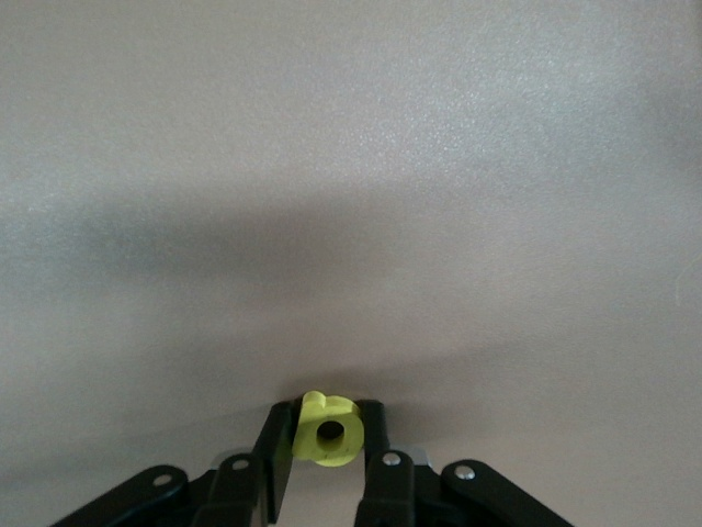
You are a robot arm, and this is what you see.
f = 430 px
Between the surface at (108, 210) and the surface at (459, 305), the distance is 13 cm.
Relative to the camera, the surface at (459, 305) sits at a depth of 16 cm.
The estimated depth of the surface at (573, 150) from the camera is 15 cm.
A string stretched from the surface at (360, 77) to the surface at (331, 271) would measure 7 cm.
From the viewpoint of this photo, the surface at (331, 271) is 15 cm away.
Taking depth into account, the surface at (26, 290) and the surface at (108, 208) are 4 cm apart.
